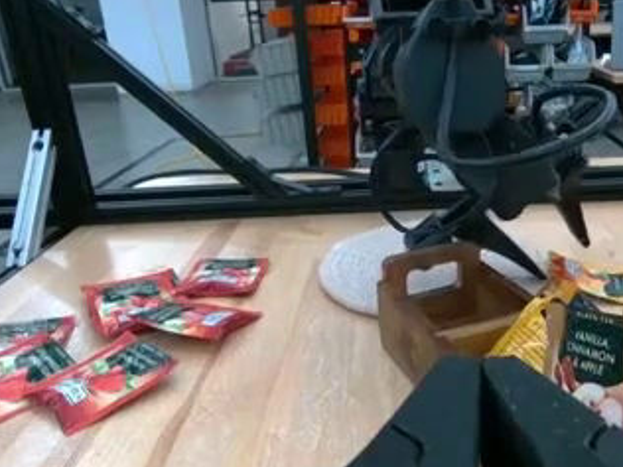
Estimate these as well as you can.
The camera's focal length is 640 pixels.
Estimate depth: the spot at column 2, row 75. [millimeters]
4875 mm
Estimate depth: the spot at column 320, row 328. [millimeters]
476 mm
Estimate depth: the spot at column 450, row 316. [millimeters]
433 mm
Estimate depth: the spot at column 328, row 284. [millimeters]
535 mm
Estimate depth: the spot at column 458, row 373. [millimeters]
91 mm
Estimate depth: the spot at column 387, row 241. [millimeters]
612 mm
